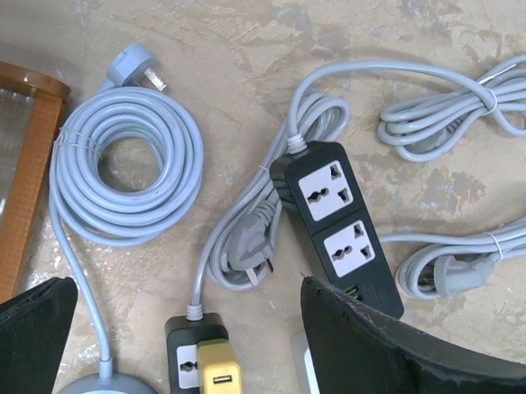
(1) Is this statement false or true: the yellow plug is not to the left of the black power strip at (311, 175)?
Solution: False.
(2) Would pushing the yellow plug to the right, as seen from the camera, move it toward the black power strip?
Solution: Yes.
(3) If the screen darkens row by row starting at the bottom, which of the yellow plug or the black power strip goes dark first?
Solution: The yellow plug.
